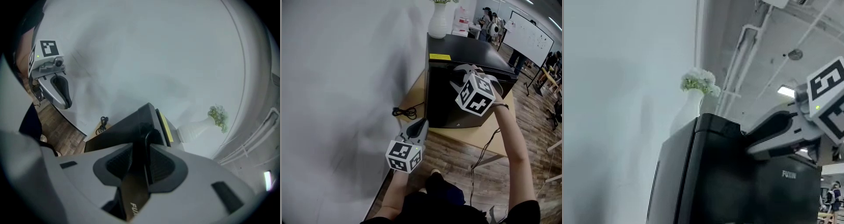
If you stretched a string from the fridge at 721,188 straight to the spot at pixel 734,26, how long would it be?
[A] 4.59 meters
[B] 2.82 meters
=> B
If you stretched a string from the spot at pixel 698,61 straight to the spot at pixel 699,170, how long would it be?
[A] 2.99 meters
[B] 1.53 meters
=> B
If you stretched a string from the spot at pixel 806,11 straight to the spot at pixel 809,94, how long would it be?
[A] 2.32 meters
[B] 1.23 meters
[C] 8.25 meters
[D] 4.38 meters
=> A
